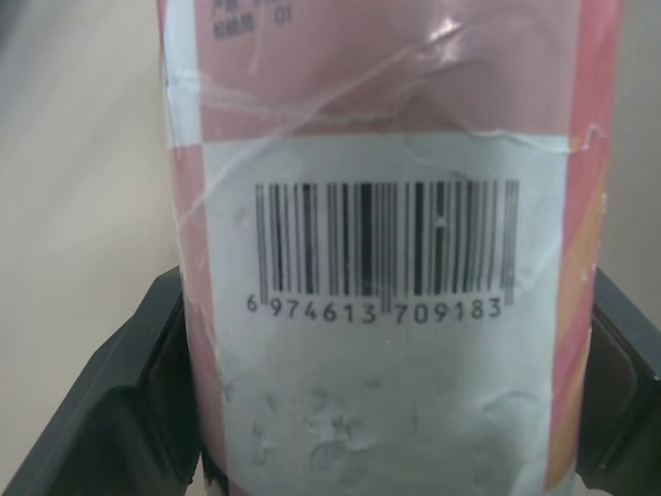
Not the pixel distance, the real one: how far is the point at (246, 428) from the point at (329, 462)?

They're about 1.2 centimeters apart.

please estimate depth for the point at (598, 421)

Somewhere near 6.1 centimeters.

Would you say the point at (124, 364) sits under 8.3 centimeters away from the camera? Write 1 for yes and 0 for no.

1

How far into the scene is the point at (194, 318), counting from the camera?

The point at (194, 318) sits about 5.5 centimeters away.

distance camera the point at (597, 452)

It's 6.2 centimeters away.

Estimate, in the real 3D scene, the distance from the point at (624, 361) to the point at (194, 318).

About 6.1 centimeters apart.

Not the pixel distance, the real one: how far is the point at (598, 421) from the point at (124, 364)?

I get 7.1 centimeters.

